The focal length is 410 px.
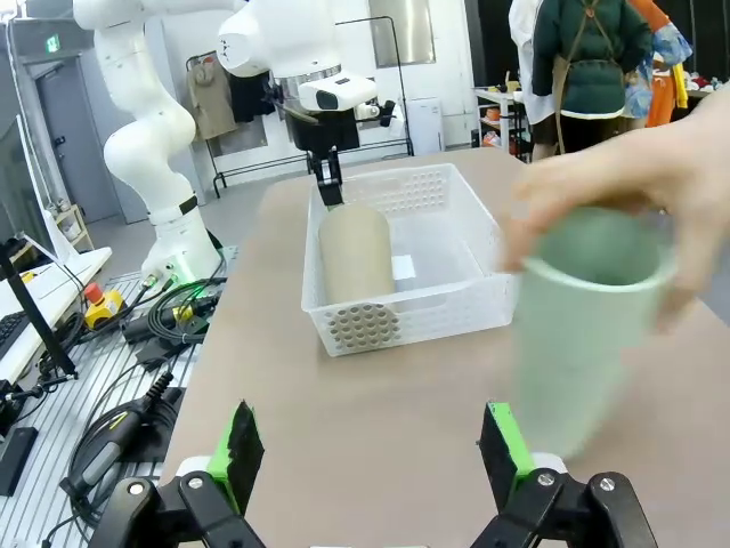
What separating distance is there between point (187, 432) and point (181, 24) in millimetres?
4018

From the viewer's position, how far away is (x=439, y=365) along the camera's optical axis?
1.254 feet

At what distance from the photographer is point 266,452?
325 millimetres

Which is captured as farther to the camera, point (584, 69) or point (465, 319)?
point (584, 69)

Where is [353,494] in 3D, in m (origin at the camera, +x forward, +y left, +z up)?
(0.282, 0.011, -0.152)

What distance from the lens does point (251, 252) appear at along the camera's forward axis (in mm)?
661

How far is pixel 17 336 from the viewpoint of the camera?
721 mm

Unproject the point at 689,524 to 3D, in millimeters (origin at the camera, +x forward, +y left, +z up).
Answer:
(192, -227, -166)

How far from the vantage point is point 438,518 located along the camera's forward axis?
254mm

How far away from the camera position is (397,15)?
3.301 meters

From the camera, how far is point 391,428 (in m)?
0.330

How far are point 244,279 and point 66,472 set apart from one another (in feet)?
1.411

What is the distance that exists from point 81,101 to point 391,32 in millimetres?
3291

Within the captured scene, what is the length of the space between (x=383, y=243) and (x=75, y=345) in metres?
0.715

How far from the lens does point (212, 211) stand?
11.119 feet

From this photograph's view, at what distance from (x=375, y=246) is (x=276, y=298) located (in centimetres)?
17.3

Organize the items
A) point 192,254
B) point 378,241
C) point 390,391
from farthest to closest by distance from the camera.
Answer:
point 192,254 > point 378,241 > point 390,391

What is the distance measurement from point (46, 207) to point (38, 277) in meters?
2.292

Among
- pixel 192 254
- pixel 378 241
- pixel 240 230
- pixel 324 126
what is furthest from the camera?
pixel 240 230

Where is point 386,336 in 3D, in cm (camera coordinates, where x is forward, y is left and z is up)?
(40.1, -1.8, -4.6)

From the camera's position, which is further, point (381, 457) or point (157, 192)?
point (157, 192)

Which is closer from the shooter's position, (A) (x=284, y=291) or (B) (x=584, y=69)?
(A) (x=284, y=291)

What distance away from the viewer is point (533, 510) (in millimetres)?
81
